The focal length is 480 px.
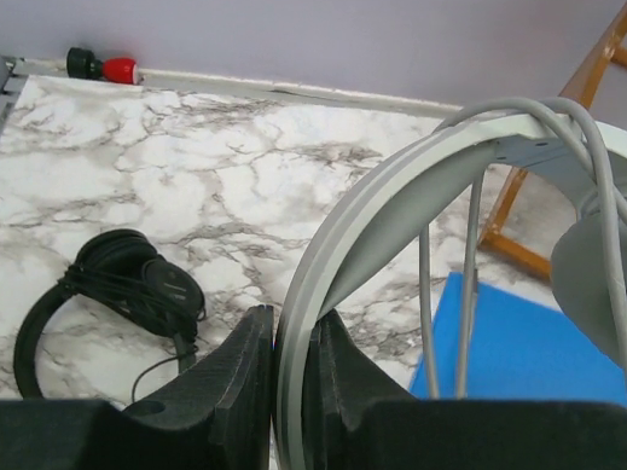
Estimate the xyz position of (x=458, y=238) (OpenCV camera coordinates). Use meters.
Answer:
(0.162, 0.004, 0.530)

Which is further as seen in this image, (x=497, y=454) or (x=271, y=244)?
(x=271, y=244)

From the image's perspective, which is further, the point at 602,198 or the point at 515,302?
the point at 515,302

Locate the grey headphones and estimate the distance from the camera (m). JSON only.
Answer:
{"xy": [410, 172], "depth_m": 0.130}

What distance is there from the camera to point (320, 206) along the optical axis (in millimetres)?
533

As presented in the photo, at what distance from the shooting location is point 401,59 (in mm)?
585

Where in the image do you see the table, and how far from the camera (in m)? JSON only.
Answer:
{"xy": [169, 157], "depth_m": 0.546}

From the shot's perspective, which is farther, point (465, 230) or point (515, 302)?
point (465, 230)

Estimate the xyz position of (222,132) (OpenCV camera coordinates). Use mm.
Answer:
(-108, -122, 573)

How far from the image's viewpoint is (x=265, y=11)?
54.1 cm

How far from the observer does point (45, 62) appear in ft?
1.997

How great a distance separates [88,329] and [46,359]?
43 millimetres

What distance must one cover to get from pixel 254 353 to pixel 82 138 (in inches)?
20.88

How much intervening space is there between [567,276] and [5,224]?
51.0 centimetres

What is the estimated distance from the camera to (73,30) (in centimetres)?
57.8

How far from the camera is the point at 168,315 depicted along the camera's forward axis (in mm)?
394

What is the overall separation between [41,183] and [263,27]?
0.994 feet

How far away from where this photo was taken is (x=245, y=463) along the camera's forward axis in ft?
0.264

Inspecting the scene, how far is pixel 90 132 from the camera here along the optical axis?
552mm
